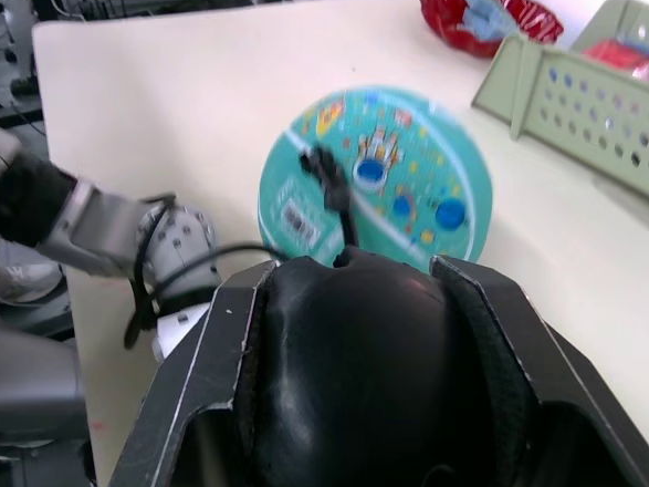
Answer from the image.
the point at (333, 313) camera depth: 7 centimeters
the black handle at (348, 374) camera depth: 7 centimeters
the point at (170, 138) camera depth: 49 centimeters
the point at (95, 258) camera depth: 30 centimeters
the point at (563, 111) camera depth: 50 centimeters
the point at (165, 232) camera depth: 30 centimeters
